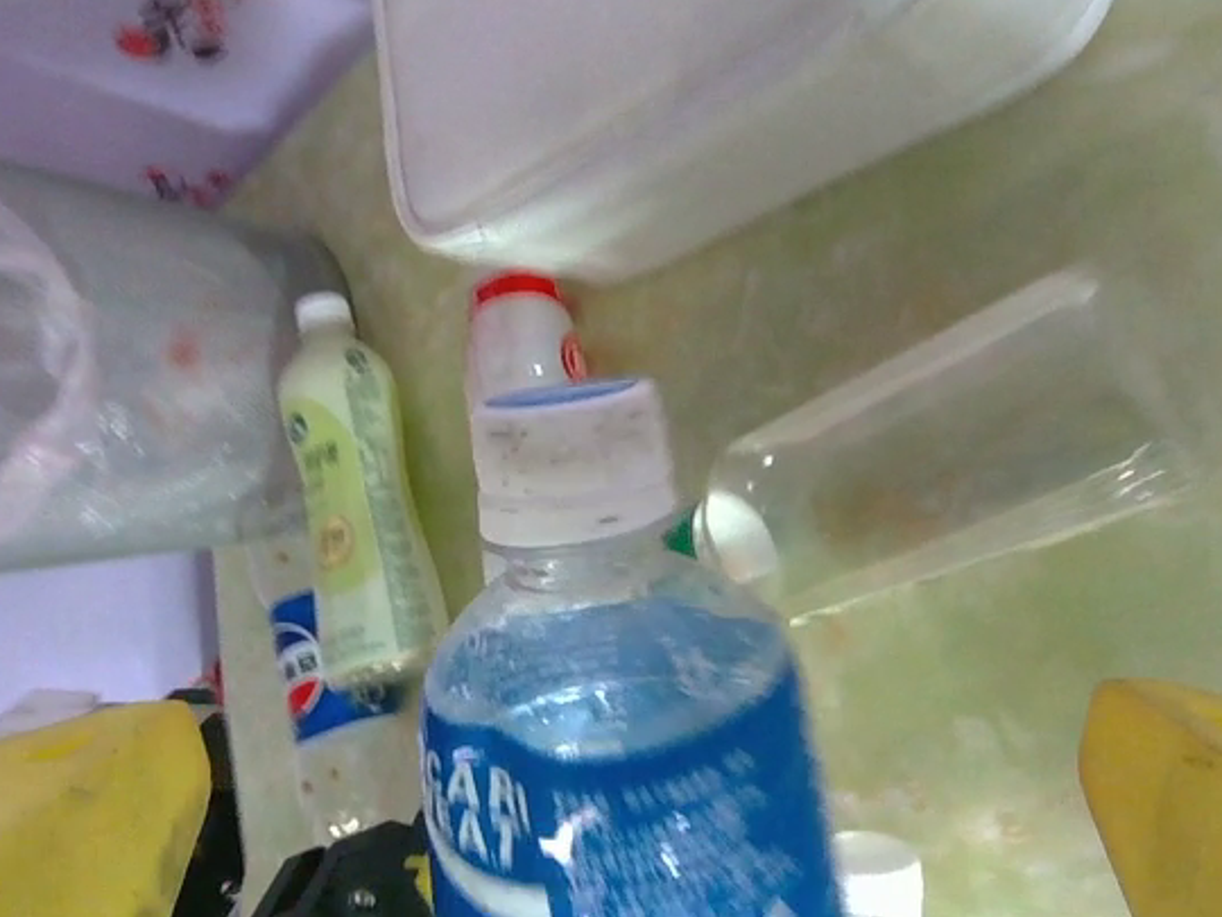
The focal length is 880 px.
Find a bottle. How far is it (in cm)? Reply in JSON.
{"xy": [621, 773], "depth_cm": 11.8}
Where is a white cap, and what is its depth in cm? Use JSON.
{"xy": [317, 309], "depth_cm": 50.8}
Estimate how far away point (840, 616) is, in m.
0.313
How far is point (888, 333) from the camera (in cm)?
30.6
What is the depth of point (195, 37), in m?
0.561
